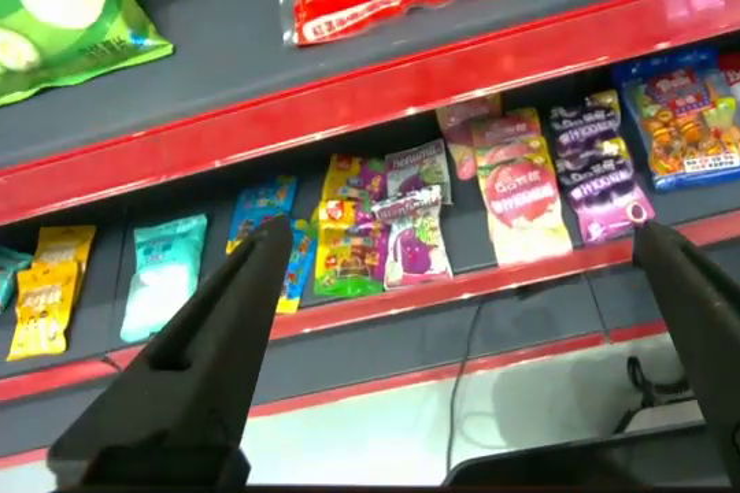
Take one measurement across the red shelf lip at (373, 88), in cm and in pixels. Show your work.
Real span ≈ 3.7 cm
Edge pixels: (368, 68), (382, 121)
Apparent span = √((382 - 368)² + (121 - 68)²) = 55 px
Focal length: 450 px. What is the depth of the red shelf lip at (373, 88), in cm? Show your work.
Depth = focal length × real span / apparent span = 450 × 3.7 / 55 = 30.3 cm
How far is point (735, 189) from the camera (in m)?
0.64
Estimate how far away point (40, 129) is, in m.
0.35
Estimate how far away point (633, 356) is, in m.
1.02
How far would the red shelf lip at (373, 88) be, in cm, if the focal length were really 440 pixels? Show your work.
Depth = focal length × real span / apparent span = 440 × 3.7 / 55 = 29.6 cm
